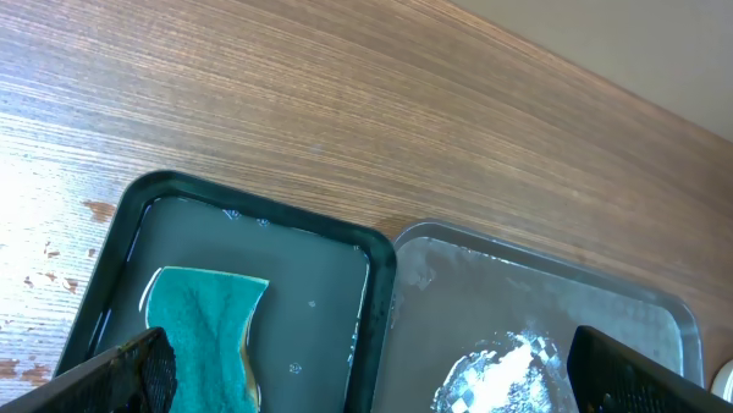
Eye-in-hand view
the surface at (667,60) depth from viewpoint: 17.7 inches.
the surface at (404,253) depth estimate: 13.4 inches.
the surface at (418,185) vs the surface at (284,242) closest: The surface at (284,242).
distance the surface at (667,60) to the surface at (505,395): 16.4 inches.
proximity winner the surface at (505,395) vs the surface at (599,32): The surface at (505,395).
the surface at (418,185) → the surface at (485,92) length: 5.5 inches.
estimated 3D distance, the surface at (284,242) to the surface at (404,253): 4.1 inches.
